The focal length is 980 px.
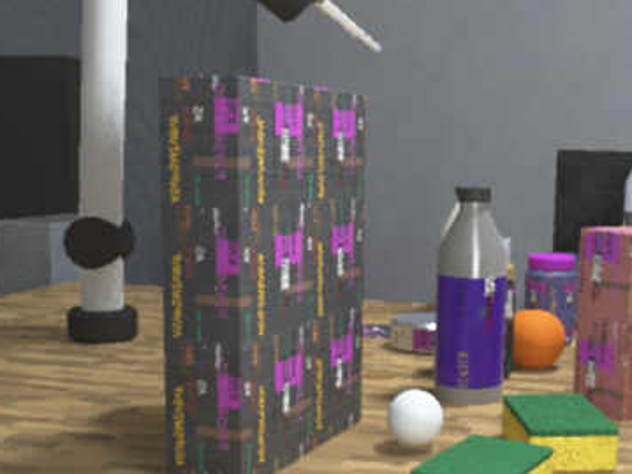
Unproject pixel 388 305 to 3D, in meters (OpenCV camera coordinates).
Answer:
(0.104, 0.099, 1.404)

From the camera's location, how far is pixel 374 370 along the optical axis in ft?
3.202

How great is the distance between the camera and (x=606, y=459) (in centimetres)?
66.7

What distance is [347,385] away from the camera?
77.7 centimetres

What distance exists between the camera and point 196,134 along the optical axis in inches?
24.71

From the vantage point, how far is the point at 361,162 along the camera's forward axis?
781 mm

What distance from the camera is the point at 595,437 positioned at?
666 mm

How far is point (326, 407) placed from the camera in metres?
0.744

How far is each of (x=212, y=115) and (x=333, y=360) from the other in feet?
0.740

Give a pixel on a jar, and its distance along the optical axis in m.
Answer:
(551, 288), 1.100 m

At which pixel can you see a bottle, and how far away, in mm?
(470, 305), 844 mm

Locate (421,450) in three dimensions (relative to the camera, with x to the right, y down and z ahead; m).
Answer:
(0.079, 0.160, 0.725)

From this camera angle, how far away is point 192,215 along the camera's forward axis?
24.95 inches
